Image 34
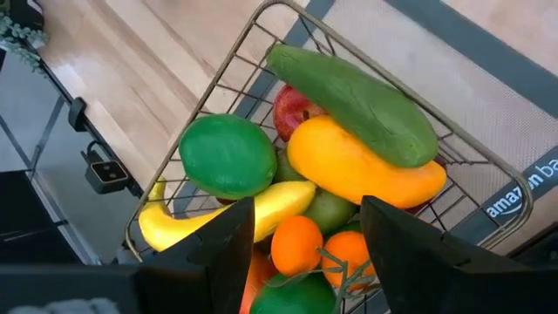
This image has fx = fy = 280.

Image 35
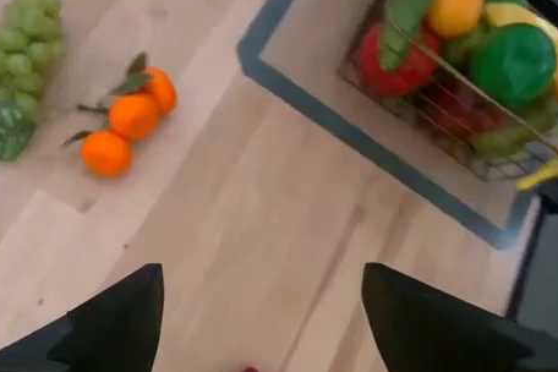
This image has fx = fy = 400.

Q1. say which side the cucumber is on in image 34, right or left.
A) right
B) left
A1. A

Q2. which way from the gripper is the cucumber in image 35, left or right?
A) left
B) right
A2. B

